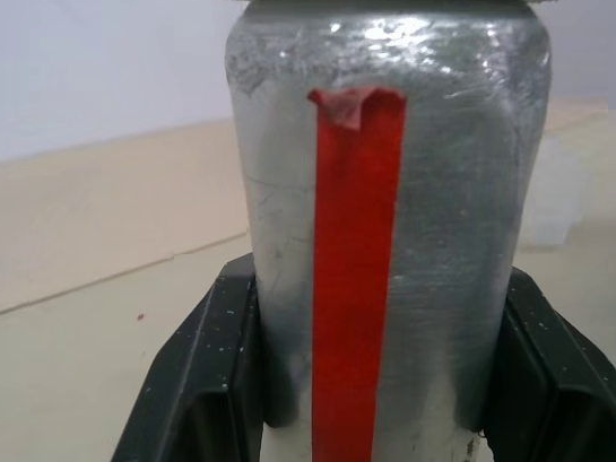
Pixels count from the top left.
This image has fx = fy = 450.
### Tell me the distance between pixel (x=310, y=380) and pixel (x=399, y=348). In cm, please.
1.5 centimeters

### Please report the distance between the lens and pixel (x=399, y=348). In cm, please.
6.1 centimeters

### Measure the straight-line distance from pixel (x=426, y=376) to pixel (x=476, y=307). In cm, please.
1.2 centimeters

### What's the z-distance of pixel (x=354, y=436) from the camera? In cm, please.
6.7 centimeters

